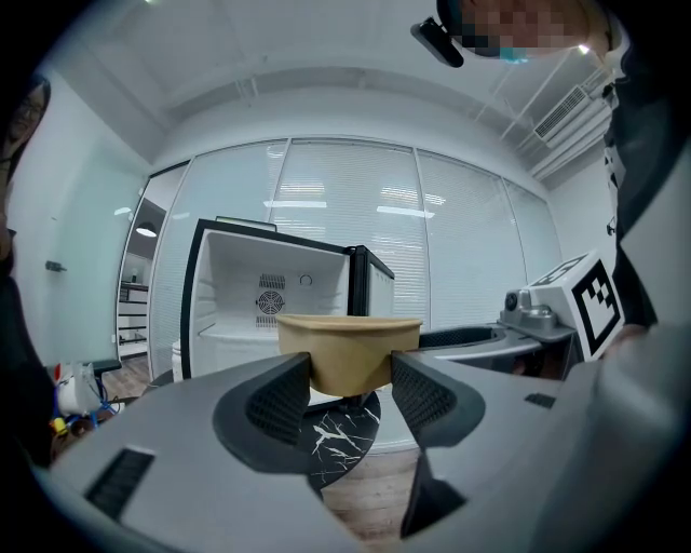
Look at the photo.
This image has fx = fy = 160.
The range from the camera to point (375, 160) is 113.1cm.
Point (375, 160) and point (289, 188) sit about 70.2cm from each other.
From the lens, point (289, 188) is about 105.6cm away.
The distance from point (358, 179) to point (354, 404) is 128.0cm.
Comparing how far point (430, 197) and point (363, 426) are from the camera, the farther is point (430, 197).
